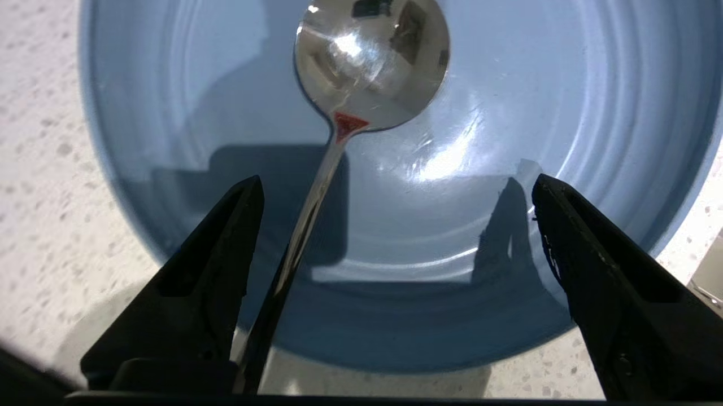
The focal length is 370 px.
The plate at (x=536, y=84) — depth?
Around 131 millimetres
The spoon at (x=370, y=57) — depth?
Around 123 millimetres
How far does the plate at (x=536, y=84) sit from the spoon at (x=370, y=57)?
Around 62 millimetres
Could you estimate how far the point at (x=392, y=106) is from the camera?
Around 127 millimetres
Check whether the distance from the camera to the point at (x=505, y=265) exceeds 100 millimetres.
Yes
How far off is the point at (x=396, y=31) from whoever took this picture?
Around 121 millimetres
How far back from the lens is the point at (x=396, y=347)?
Around 120 millimetres
